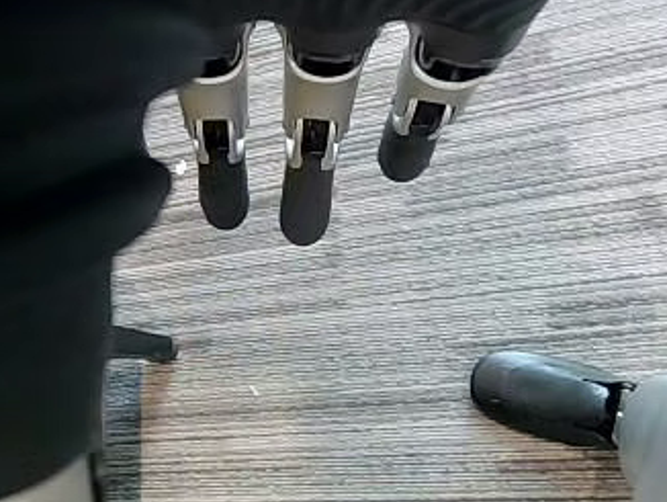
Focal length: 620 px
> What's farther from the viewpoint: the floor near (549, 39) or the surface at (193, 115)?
the floor near (549, 39)
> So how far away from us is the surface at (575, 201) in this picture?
about 0.574 m
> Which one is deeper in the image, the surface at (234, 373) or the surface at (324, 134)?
the surface at (234, 373)
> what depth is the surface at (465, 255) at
about 0.584 m
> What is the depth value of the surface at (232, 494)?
about 0.588 m
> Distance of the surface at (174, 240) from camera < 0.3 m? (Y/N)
N
